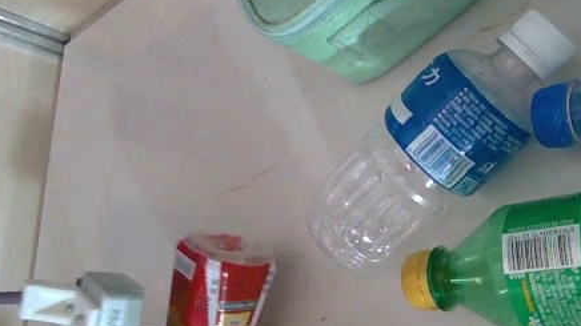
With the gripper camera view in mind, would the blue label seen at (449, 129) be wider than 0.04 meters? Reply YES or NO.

YES

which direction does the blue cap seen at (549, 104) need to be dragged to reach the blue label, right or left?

left

